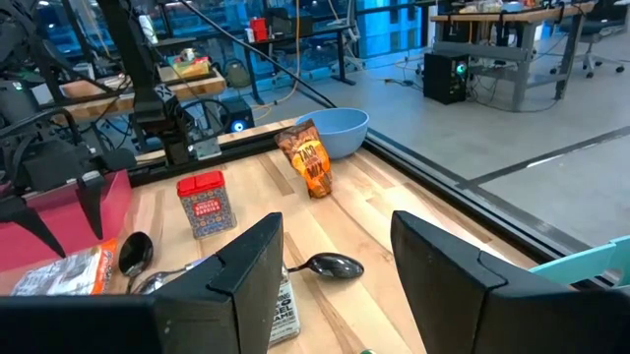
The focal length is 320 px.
Work out how far the point at (x=432, y=176) is from the point at (x=598, y=214). (in cm)
176.1
I need to know if the point at (x=306, y=149) is closer than 100 cm to the camera.
Yes.
How far apart are the point at (x=513, y=139) and the point at (x=112, y=160) in real space, point to point in cm?
284.2
Please determine whether the point at (x=432, y=176) is closer to the camera than the point at (x=513, y=139).
Yes.
How far from the point at (x=306, y=149) is the point at (x=253, y=141) in cm?
27.7
